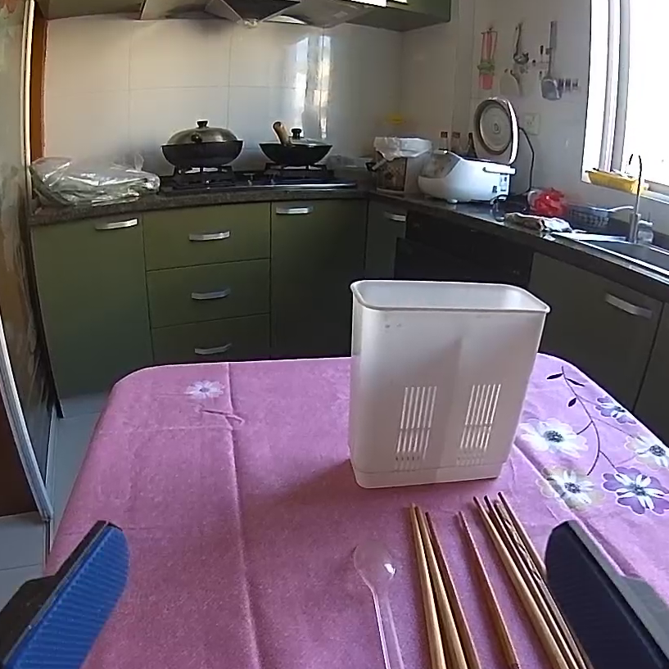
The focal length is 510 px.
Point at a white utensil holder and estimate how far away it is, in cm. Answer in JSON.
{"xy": [441, 384], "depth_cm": 36.4}
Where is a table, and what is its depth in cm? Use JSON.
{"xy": [209, 588], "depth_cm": 30.6}
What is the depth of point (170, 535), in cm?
34.8
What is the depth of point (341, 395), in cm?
54.8
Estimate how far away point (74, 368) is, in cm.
170.9
